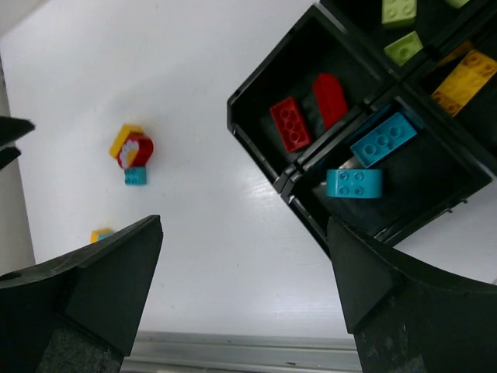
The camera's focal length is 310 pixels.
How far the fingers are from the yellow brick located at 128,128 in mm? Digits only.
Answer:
431
